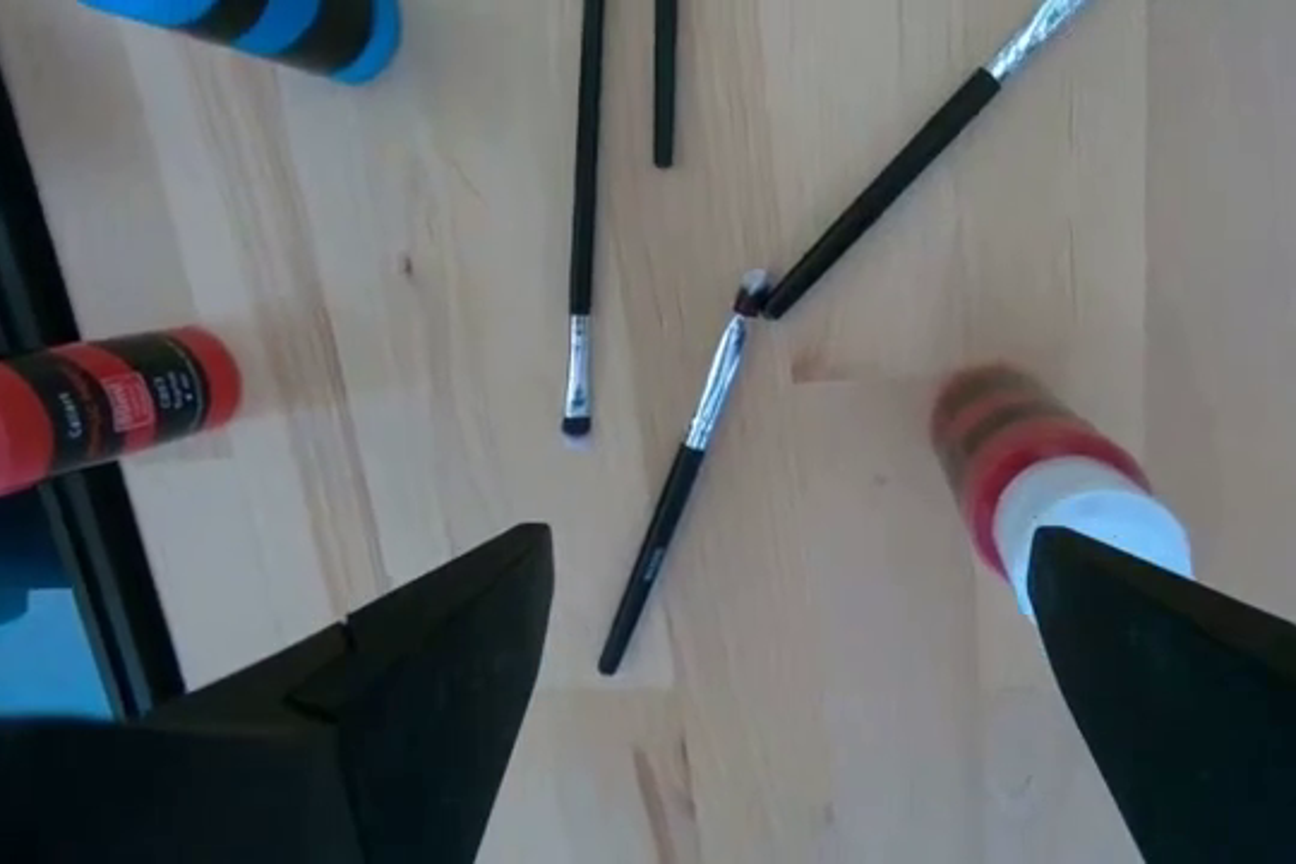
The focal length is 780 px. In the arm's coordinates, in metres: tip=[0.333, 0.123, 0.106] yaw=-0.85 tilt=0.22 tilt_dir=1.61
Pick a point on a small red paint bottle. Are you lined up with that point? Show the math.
Small red paint bottle: at (70, 406)
Spot straight below the gripper: (835, 401)
Error right in the picture ≈ -0.189 m
Error up in the picture ≈ 0.003 m
Picture right, in the arm's axes = (cos(yaw), sin(yaw)) = (cos(-0.85), sin(-0.85)) = (0.660, -0.751)
Picture up, in the arm's axes = (-sin(yaw), cos(yaw)) = (0.751, 0.660)
Move = error right · picture right + error up · picture up = -0.189 · (0.660, -0.751) + 0.003 · (0.751, 0.660) = (-0.122, 0.144) m
Target = tip + move = (0.333, 0.123) + (-0.122, 0.144) = (0.211, 0.267) m
Distance to move = √((-0.122)² + 0.144²) = 0.189 m
Lined up (within 0.02 m)? 0.189 ≥ 0.02, so no
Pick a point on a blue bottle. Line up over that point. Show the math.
Blue bottle: at (332, 37)
Spot straight below the gripper: (835, 401)
Error right in the picture ≈ -0.125 m
Error up in the picture ≈ 0.094 m
Picture right, in the arm's axes = (cos(yaw), sin(yaw)) = (cos(-0.85), sin(-0.85)) = (0.660, -0.751)
Picture up, in the arm's axes = (-sin(yaw), cos(yaw)) = (0.751, 0.660)
Move = error right · picture right + error up · picture up = -0.125 · (0.660, -0.751) + 0.094 · (0.751, 0.660) = (-0.012, 0.156) m
Target = tip + move = (0.333, 0.123) + (-0.012, 0.156) = (0.321, 0.279) m
Distance to move = √((-0.012)² + 0.156²) = 0.156 m
Lined up before moving (within 0.02 m)? 0.156 ≥ 0.02, so no
